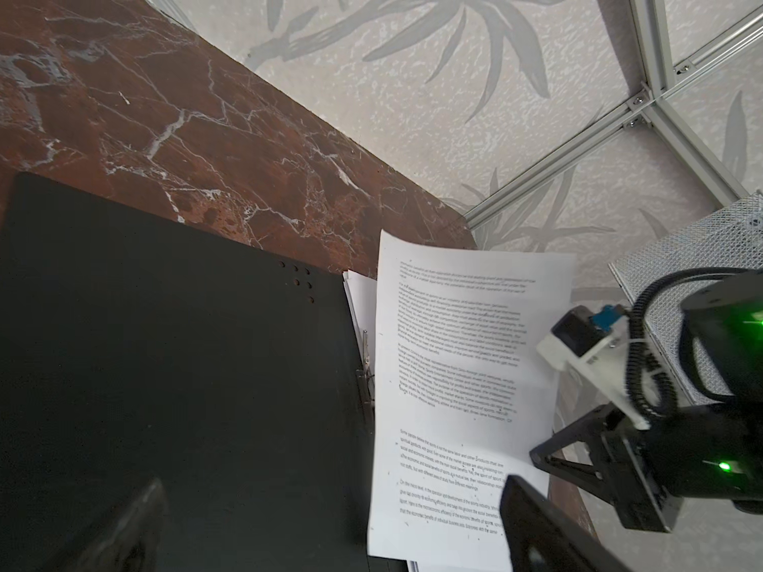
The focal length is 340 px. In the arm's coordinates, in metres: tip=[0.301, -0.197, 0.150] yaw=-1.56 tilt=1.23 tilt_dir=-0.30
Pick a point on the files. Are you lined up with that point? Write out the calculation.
Files: pixel (454, 367)
Going straight down, the gripper lands at: (158, 537)
Error right in the image ≈ 0.235 m
Error up in the image ≈ 0.140 m
Image right, in the arm's axes = (cos(yaw), sin(yaw)) = (cos(-1.56), sin(-1.56)) = (0.011, -1.000)
Image up, in the arm's axes = (-sin(yaw), cos(yaw)) = (1.000, 0.011)
Move = error right × image right + error up × image up = 0.235 × (0.011, -1.000) + 0.140 × (1.000, 0.011) = (0.143, -0.233) m
Target = tip + move = (0.301, -0.197) + (0.143, -0.233) = (0.444, -0.430) m
Distance to move = √(0.143² + (-0.233)²) = 0.273 m
Lined up (within 0.02 m)? 0.273 ≥ 0.02, so no
